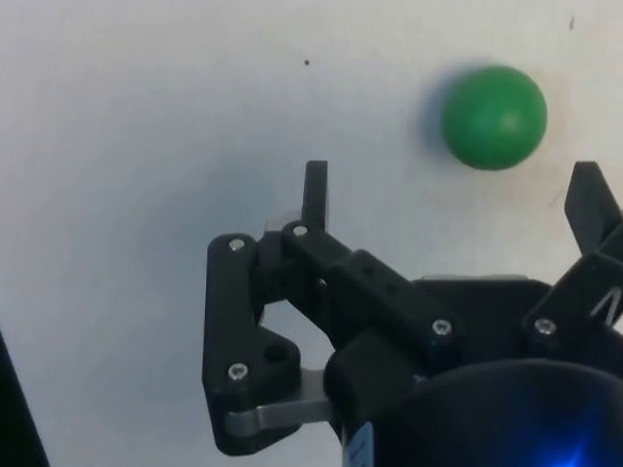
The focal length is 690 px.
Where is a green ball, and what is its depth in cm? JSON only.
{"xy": [496, 116], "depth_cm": 27.8}
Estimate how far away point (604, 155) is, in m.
0.331
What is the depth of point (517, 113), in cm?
27.8
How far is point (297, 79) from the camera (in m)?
0.312
